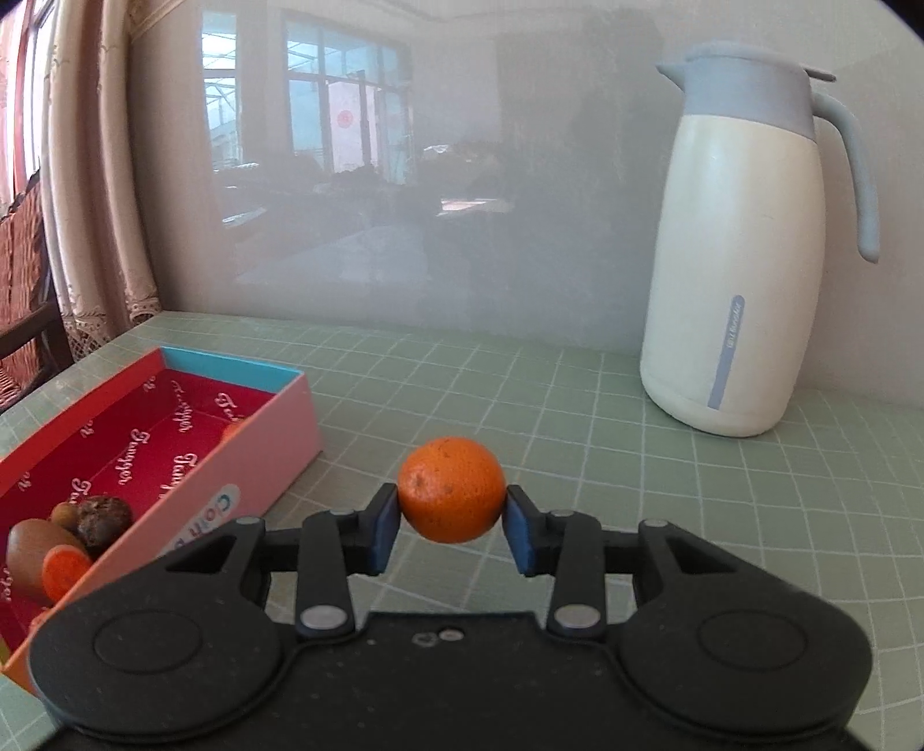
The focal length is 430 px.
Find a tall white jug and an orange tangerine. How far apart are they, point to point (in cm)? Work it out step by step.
Tall white jug: at (745, 255), depth ~ 20.2 cm
Orange tangerine: at (451, 490), depth ~ 11.7 cm
Difference across the image ~ 20.6 cm
Depth difference = 20.2 - 11.7 = 8.5 cm
Total distance = sqrt(difference across the image**2 + depth difference**2) = sqrt(20.6**2 + 8.5**2) = 22.3 cm
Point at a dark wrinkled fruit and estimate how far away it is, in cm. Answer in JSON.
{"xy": [105, 516], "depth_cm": 18.1}
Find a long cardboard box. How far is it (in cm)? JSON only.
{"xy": [263, 448], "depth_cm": 21.7}
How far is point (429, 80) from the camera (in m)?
0.33
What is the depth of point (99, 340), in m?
0.55
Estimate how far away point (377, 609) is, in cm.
17.5
